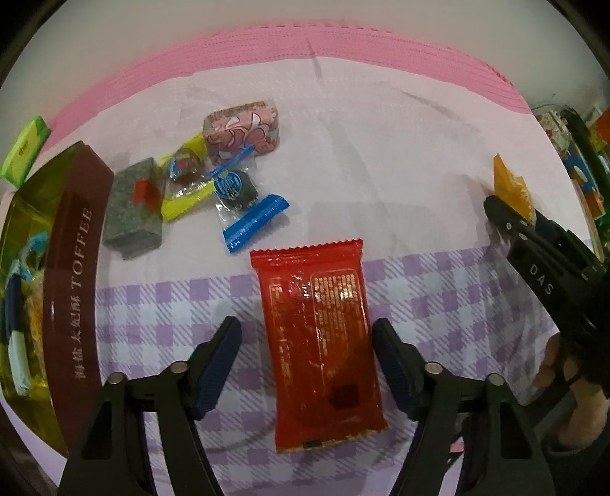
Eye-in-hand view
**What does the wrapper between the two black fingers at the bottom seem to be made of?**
Shiny plastic film

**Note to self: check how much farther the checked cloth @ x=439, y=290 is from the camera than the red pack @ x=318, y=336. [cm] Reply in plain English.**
By about 2.2 centimeters.

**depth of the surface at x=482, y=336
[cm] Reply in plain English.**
Estimated at 12.3 centimeters.

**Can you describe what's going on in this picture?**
Black gripper fingers reach in from the bottom edge, on either side of a red packet lying on a pink, white and purple checked surface. Several small wrapped sweets and a brown box of treats sit to the left. On the right, another black gripper holds a small orange-yellow item, with part of a person's hand visible below it.

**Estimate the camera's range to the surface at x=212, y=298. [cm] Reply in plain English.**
The camera is 12.4 centimeters from the surface at x=212, y=298.

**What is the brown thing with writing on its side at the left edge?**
A toffee box

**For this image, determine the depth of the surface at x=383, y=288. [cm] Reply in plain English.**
I'd say 12.9 centimeters.

